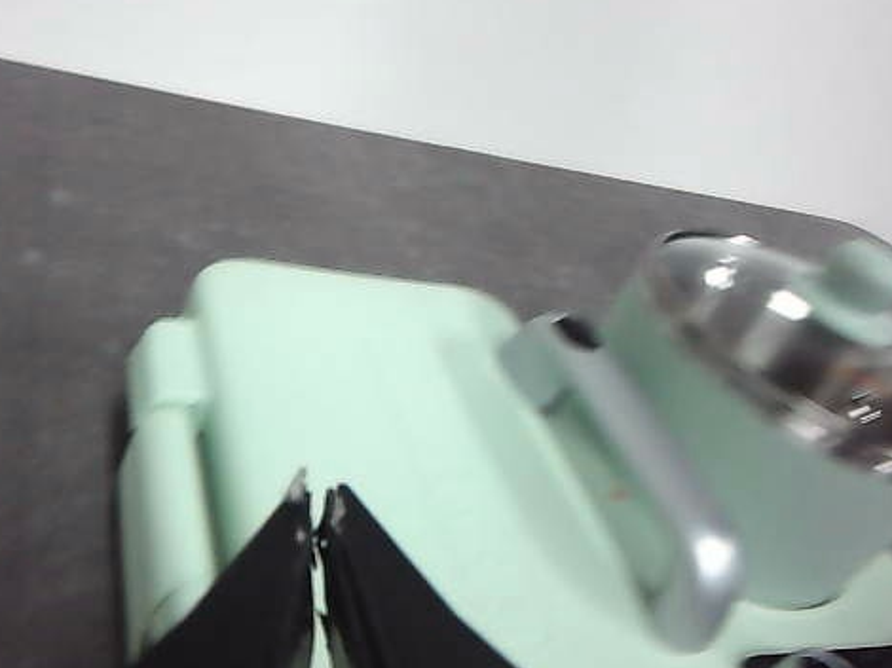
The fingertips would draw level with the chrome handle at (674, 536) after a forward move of 135 mm.
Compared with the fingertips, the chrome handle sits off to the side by 115 mm to the right.
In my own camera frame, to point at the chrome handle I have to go down.
